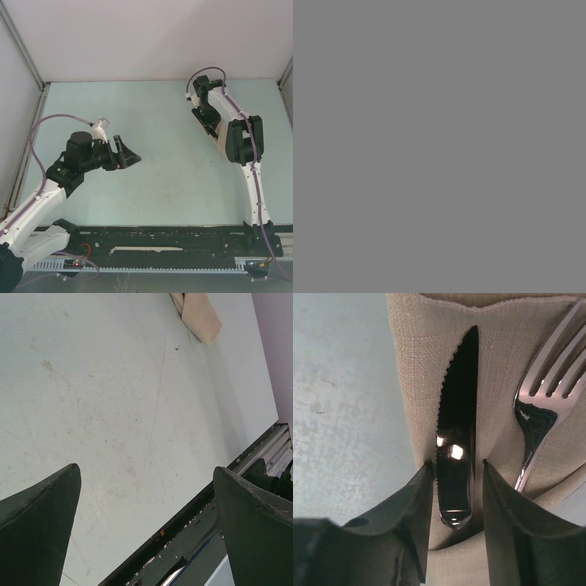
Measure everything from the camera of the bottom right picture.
Looking down the gripper's axis, the fingertips are behind the narrow beige case at (x=506, y=368) by 13 millimeters.
Looking down the gripper's axis, the fingertips are behind the silver fork at (x=543, y=405) by 12 millimeters.
From the end effector fingertips to the black knife at (x=457, y=412) it is 41 millimeters.
The off-center distance of the silver fork at (x=543, y=405) from the gripper centerline is 41 millimeters to the right.
